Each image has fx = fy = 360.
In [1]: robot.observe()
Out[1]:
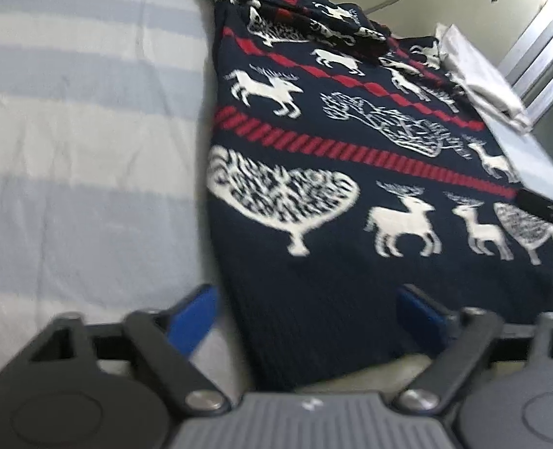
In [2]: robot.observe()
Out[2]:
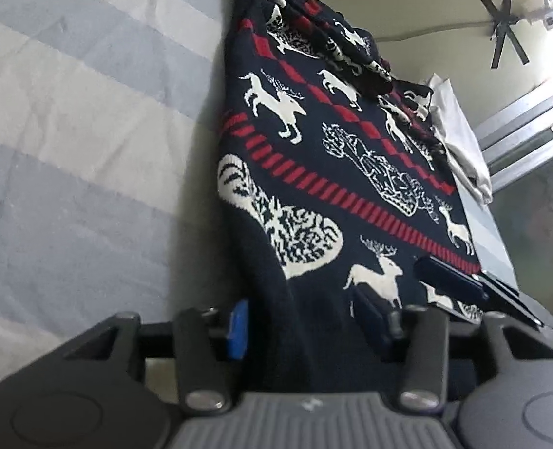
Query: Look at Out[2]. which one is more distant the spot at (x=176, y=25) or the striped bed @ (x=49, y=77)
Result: The spot at (x=176, y=25).
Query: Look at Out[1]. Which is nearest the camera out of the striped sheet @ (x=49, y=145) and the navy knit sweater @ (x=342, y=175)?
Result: The striped sheet.
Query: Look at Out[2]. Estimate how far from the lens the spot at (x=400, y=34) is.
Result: 24.1 inches.
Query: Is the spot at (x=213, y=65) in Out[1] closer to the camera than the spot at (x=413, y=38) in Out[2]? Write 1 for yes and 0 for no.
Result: 1
